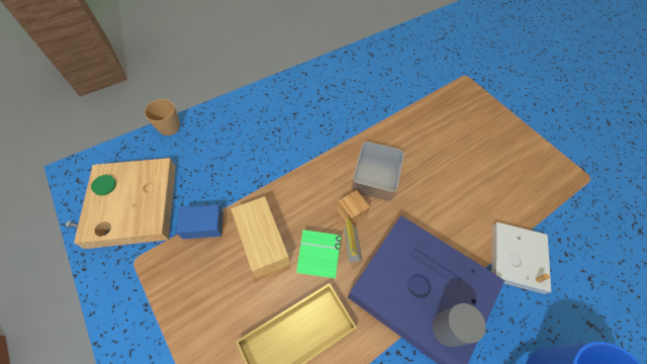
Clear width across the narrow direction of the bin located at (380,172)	6.6 centimetres
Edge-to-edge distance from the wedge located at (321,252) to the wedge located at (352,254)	0.9 centimetres
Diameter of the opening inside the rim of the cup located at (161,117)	4.6 centimetres
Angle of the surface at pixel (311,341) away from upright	90 deg
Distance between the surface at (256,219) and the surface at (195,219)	8.8 centimetres
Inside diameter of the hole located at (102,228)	2.2 centimetres
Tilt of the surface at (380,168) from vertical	90 deg
